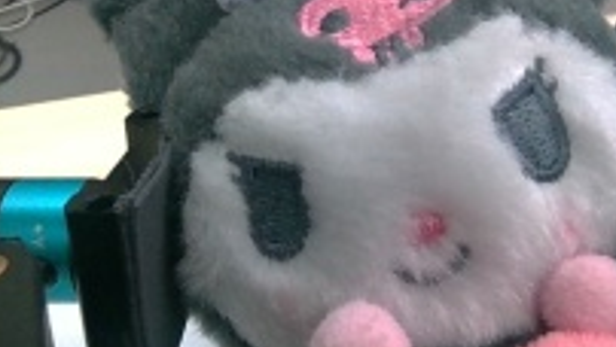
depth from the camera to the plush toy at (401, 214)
7.5 centimetres

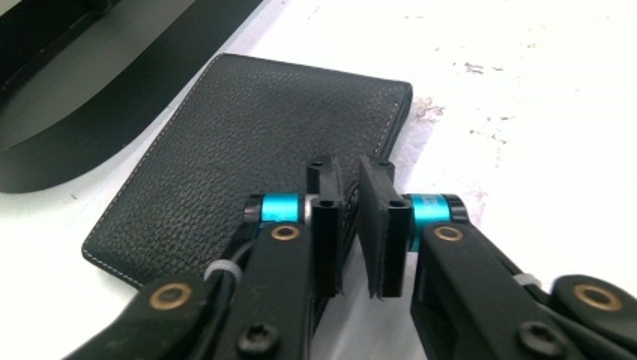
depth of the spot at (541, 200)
11.1 centimetres

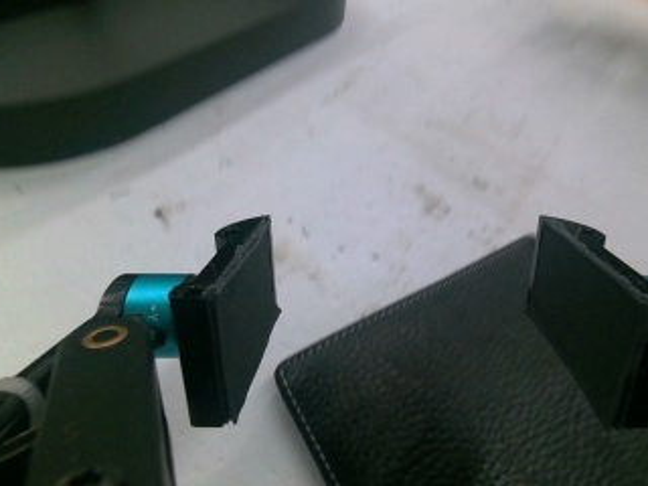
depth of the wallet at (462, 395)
13.7 centimetres

